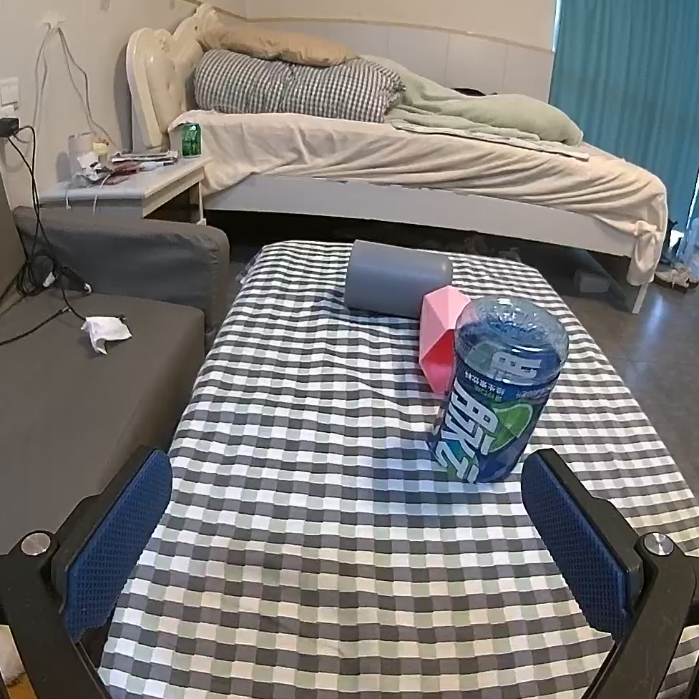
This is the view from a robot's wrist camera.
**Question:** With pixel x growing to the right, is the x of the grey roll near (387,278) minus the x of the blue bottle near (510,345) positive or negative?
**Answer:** negative

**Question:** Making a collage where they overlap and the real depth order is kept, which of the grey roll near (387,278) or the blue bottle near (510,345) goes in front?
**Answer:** the blue bottle

